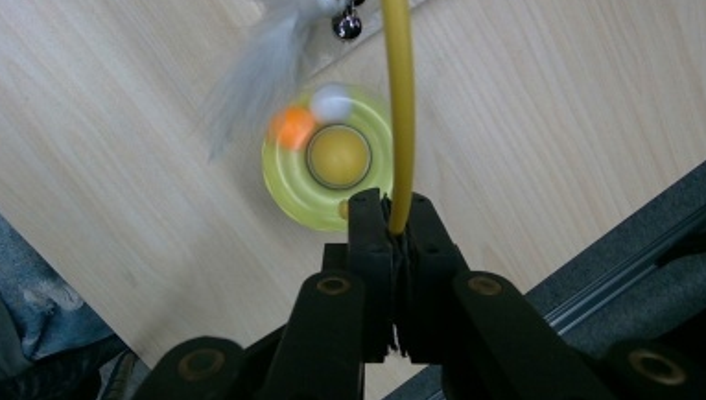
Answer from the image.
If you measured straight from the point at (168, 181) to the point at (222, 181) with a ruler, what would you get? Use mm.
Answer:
roughly 34 mm
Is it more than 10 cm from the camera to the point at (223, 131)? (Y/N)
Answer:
Y
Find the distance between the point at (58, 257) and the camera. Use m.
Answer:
roughly 0.260 m
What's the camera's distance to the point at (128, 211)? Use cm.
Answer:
roughly 26.3 cm
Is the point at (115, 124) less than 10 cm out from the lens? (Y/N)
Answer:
N
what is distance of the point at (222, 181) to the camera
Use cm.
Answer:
roughly 27.1 cm
